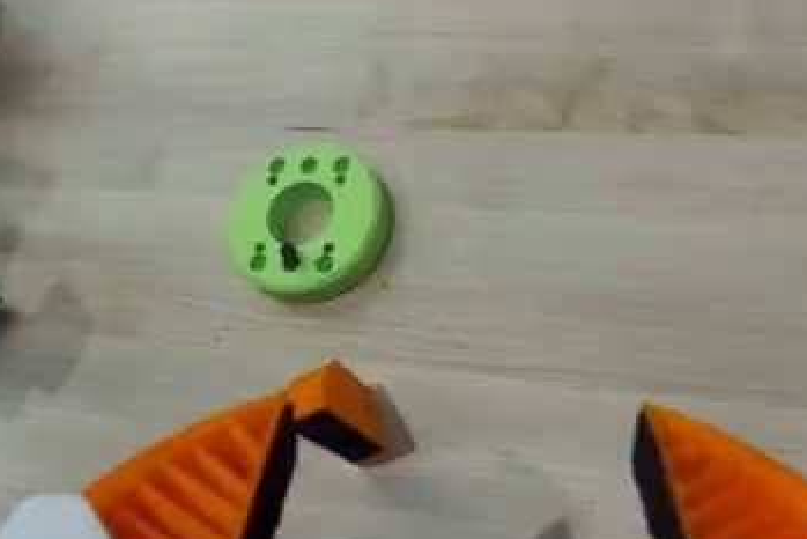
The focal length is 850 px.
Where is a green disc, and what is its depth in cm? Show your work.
Location: (311, 269)
Edge pixels: (230, 223), (391, 223)
Span in pixels = 391 - 230 = 161 px
True span ~ 9.0 cm
Distance from the camera = focal length * true span / span in pixels = 850 * 9.0 / 161 = 47.5 cm
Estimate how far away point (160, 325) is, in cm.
47.7
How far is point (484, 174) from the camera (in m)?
0.450
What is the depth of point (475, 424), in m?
0.412
